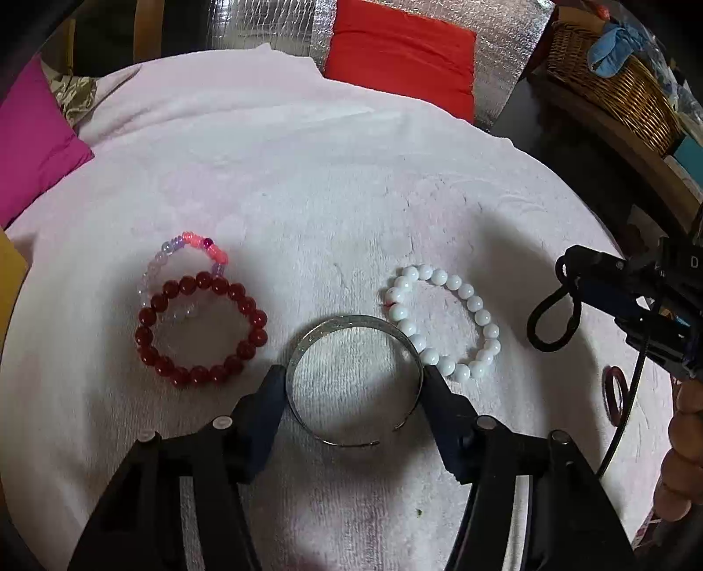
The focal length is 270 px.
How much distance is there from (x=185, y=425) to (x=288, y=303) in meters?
0.075

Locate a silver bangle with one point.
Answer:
(353, 380)

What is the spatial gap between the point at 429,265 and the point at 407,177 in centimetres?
9.6

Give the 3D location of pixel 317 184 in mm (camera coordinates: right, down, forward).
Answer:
(-25, -86, 184)

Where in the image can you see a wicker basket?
(612,82)

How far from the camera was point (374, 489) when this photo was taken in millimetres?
91

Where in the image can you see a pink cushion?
(31,145)

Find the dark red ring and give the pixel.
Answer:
(615, 393)

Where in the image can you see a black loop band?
[551,323]

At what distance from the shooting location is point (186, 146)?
0.195m

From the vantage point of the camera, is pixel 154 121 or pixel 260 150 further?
pixel 154 121

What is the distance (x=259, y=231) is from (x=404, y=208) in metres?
0.103

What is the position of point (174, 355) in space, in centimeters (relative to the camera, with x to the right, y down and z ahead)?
(-7.9, 2.4, 10.0)

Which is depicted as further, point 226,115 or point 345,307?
point 226,115

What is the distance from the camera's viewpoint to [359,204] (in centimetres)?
18.1

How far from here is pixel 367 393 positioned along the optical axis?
11.4cm

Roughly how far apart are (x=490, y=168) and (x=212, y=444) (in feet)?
1.357

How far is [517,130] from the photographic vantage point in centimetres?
69.7

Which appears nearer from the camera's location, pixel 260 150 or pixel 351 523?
pixel 351 523

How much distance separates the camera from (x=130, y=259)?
118 millimetres

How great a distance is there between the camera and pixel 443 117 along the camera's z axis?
38.3 cm

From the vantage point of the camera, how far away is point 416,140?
28.0cm

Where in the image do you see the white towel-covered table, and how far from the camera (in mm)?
[307,185], 181 mm
